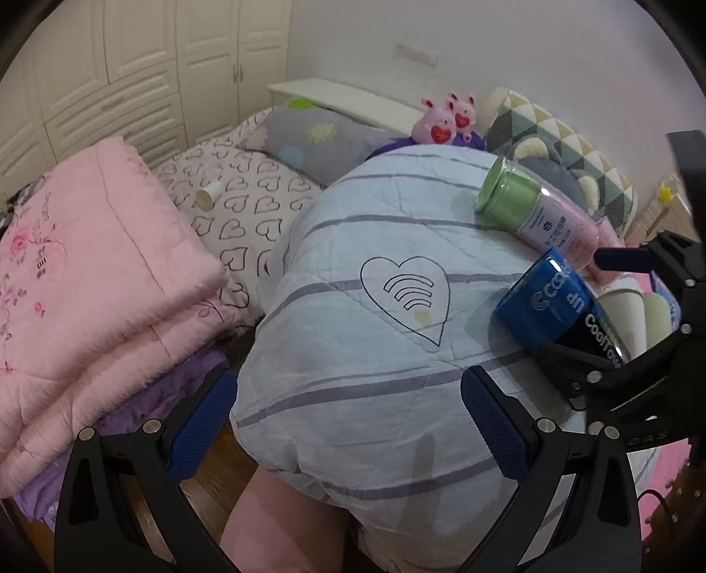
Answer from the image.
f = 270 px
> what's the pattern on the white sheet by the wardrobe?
Dark heart outlines
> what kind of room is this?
A bedroom
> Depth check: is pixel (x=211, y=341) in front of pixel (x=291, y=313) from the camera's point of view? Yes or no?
No.
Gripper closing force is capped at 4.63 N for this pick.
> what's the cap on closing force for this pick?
Closing force is capped at 4.63 N.
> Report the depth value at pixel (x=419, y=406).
Around 13.5 cm.
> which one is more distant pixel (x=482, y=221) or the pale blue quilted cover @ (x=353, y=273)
Pixel (x=482, y=221).
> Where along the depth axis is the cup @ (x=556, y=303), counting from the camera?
Around 12.8 cm.
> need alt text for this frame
A robot gripper's view of a cluttered bedroom with bedding, bottles and a blue can.
